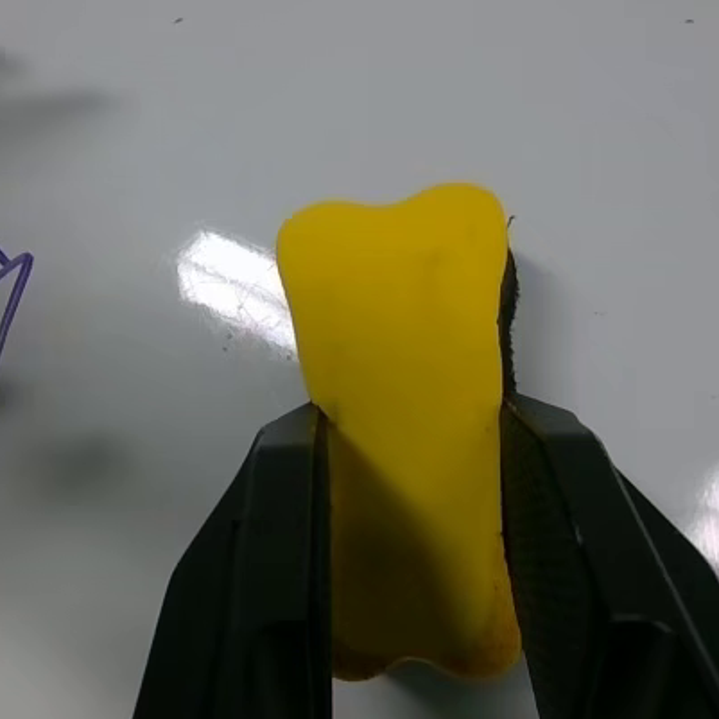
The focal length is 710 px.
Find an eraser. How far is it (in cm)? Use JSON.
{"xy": [395, 398], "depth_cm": 9.6}
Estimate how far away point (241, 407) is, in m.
0.14
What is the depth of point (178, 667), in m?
0.06
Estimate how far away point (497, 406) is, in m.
0.09
